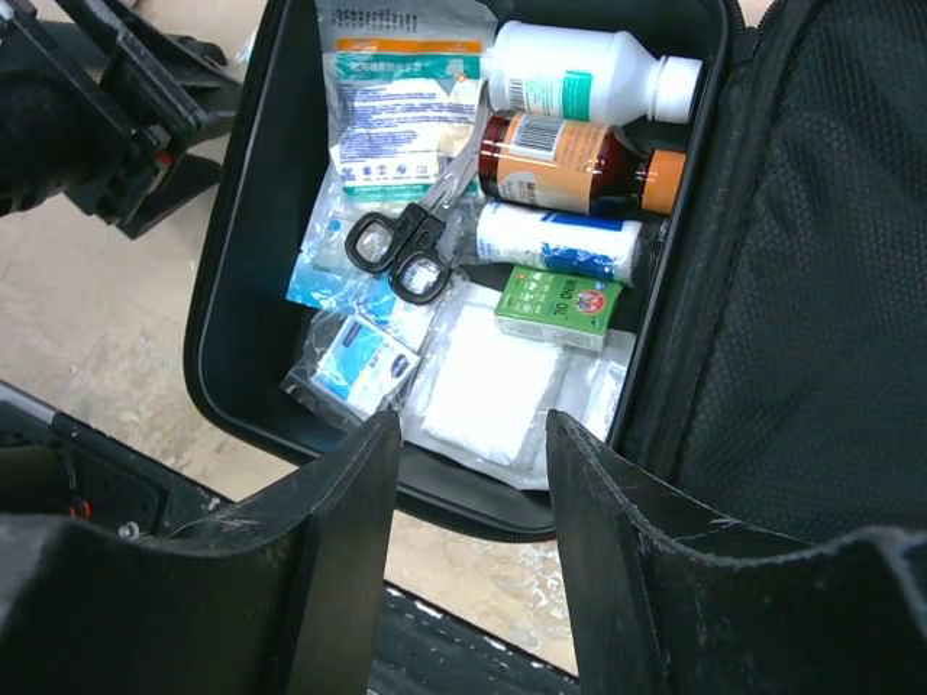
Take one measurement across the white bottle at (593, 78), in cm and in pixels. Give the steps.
Real size ≈ 4.0 cm
Edges: (588, 120), (599, 33)
Size in the image = √((599 − 588)² + (120 − 33)²) = 88 px
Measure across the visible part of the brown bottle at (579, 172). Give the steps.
Real size ≈ 4.1 cm
Edges: (573, 211), (587, 124)
Size in the image = √((587 − 573)² + (211 − 124)²) = 88 px
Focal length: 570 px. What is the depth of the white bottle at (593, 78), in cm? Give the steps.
Distance from the camera = focal length × real size / size in the image = 570 × 4.0 / 88 = 25.9 cm
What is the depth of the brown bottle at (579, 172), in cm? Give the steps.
Distance from the camera = focal length × real size / size in the image = 570 × 4.1 / 88 = 26.6 cm
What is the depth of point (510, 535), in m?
0.23
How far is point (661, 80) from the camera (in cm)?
26.3
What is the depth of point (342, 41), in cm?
30.3
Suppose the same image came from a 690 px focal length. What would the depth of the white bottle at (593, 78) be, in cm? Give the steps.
Distance from the camera = focal length × real size / size in the image = 690 × 4.0 / 88 = 31.4 cm
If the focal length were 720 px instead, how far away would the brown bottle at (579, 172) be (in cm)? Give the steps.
Distance from the camera = focal length × real size / size in the image = 720 × 4.1 / 88 = 33.5 cm
